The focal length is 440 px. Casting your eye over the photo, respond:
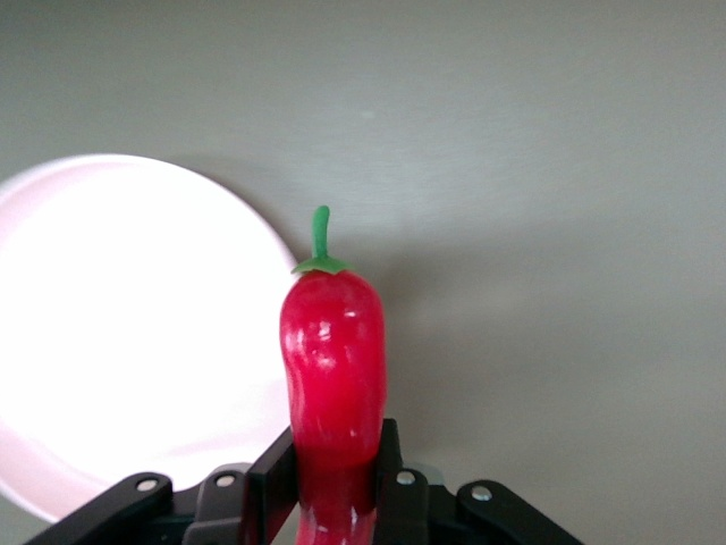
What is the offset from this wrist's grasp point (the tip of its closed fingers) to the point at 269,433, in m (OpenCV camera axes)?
(-0.041, 0.020, 0.067)

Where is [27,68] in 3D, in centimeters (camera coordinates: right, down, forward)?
(-17.8, -11.0, 23.0)

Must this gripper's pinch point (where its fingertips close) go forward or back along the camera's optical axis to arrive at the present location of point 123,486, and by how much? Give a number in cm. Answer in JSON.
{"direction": "back", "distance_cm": 5.4}

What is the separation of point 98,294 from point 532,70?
253 millimetres

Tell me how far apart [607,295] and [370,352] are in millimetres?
165

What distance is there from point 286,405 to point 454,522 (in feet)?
0.450

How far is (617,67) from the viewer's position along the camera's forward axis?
8.60 inches

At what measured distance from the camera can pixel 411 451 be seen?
24.4cm

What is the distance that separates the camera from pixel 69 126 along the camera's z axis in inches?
9.15

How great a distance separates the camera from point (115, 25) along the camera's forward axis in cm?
22.6

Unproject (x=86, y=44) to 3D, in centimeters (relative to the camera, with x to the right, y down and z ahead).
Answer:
(-14.6, -12.2, 22.8)

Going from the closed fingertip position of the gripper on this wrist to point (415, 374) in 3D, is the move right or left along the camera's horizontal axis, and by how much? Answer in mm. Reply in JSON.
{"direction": "right", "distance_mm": 37}

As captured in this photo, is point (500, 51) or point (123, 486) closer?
point (123, 486)

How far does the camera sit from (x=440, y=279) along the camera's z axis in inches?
9.18

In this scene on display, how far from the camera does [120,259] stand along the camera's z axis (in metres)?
0.228

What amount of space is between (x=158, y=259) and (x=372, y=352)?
0.152 m

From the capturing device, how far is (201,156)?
0.231 meters

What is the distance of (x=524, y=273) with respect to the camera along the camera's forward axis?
231 mm

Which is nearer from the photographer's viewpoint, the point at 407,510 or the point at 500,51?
the point at 407,510

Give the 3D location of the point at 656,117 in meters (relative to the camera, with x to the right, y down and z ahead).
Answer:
(0.147, -0.081, 0.220)

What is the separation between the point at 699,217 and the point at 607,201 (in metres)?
0.048

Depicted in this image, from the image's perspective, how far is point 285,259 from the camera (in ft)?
0.689

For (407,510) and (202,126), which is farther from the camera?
(202,126)

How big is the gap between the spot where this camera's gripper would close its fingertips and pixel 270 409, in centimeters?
7.8

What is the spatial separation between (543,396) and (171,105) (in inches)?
9.93
